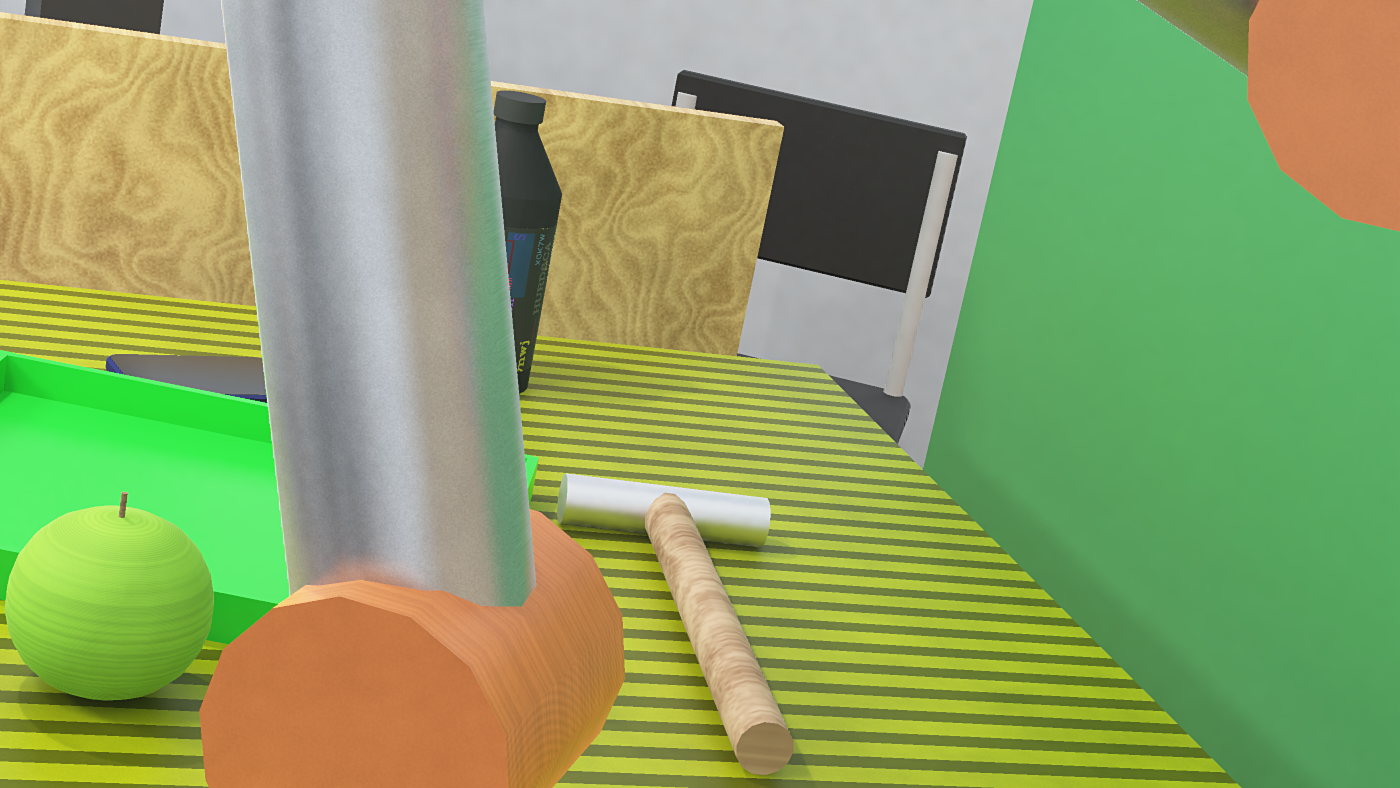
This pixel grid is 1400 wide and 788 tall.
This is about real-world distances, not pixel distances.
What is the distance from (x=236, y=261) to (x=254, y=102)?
1.08 meters

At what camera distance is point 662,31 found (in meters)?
4.39

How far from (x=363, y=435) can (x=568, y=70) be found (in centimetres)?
390.4

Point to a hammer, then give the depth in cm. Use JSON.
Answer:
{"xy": [697, 592], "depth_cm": 108.1}

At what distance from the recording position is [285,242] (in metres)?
0.59

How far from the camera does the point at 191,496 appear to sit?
1.13m

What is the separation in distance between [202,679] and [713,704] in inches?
8.91

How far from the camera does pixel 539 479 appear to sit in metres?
1.26

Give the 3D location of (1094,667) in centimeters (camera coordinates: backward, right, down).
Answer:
(-115.2, 19.9, 13.8)

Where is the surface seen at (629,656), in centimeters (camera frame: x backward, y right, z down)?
(-105.3, -3.3, 12.1)

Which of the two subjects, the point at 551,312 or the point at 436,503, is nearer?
the point at 436,503

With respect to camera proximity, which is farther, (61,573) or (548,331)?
(548,331)

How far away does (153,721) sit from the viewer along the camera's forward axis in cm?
90.4

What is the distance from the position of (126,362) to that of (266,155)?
726 mm

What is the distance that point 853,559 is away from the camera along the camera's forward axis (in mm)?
1233

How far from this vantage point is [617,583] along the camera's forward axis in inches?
44.70

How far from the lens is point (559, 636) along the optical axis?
25.24 inches

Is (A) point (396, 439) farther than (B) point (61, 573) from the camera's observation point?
No
